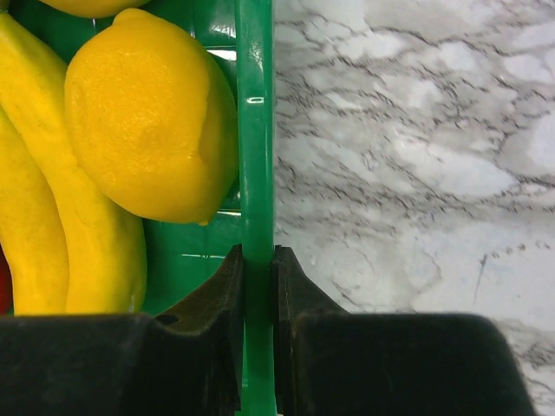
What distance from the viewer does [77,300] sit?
0.167m

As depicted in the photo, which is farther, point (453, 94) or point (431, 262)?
point (431, 262)

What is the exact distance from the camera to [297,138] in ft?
0.644

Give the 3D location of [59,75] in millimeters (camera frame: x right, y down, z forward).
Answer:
(-95, -58, 145)

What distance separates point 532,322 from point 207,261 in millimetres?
216

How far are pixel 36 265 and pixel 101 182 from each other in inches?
3.06

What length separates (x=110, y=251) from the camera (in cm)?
16.4

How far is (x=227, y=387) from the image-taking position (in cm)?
6.9

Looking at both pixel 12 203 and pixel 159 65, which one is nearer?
pixel 159 65

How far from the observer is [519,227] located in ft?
0.679

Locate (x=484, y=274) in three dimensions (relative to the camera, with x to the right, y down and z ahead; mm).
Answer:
(131, 41, 216)

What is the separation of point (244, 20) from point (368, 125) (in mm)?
110

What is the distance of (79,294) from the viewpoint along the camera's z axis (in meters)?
0.166

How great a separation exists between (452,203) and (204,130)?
0.514 ft

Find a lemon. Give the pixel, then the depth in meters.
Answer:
(147, 121), 0.116 meters

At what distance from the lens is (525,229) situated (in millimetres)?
207

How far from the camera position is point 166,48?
0.384 feet

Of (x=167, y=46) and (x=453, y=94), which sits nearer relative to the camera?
(x=167, y=46)
